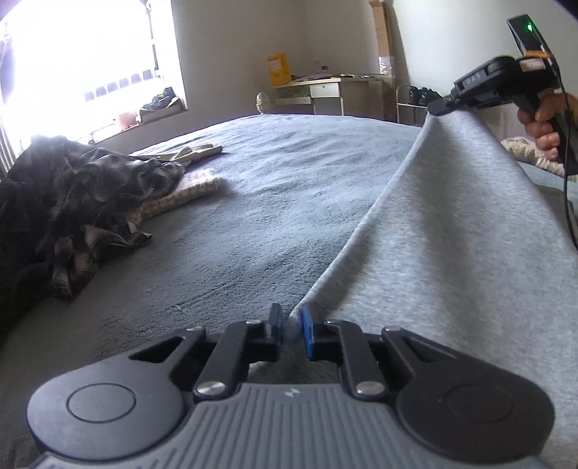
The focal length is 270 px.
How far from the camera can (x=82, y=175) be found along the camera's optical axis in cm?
31.1

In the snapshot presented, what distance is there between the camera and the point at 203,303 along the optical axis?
0.20 metres

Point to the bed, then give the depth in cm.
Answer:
(271,180), 41.8 cm

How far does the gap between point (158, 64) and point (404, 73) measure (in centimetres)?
228.3

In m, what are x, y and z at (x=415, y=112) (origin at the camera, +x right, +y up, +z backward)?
(0.818, 0.877, -1.469)

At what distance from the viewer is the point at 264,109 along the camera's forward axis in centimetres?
151.0

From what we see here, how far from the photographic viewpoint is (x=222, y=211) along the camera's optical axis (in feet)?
1.14

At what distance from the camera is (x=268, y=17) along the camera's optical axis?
1.71 m

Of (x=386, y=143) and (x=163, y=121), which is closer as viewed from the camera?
(x=386, y=143)

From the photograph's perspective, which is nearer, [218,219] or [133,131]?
[218,219]

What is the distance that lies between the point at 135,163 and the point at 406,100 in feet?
5.59

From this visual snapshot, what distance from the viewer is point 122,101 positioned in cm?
196.4

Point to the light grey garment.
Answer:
(451, 231)

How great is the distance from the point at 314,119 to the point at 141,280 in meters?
0.91

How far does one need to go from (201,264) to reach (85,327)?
13.5 cm

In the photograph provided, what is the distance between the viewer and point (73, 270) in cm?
25.4

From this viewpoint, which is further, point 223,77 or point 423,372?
point 223,77

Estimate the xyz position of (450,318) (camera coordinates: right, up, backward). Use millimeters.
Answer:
(94, -43, -133)

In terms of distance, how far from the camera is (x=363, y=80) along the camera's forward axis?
1575 mm
